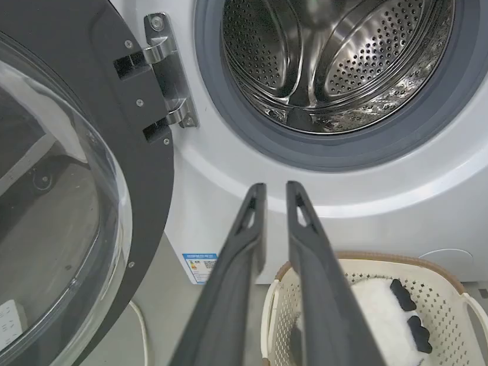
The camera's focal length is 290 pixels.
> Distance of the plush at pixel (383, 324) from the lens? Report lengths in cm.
About 41.9 centimeters
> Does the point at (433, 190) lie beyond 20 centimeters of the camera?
Yes
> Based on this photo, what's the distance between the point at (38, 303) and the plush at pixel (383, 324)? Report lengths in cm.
About 44.0 centimeters
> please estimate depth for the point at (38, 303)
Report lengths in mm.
About 311 millimeters
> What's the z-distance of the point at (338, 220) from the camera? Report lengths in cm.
About 45.4 centimeters
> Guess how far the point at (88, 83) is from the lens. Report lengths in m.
About 0.265 meters
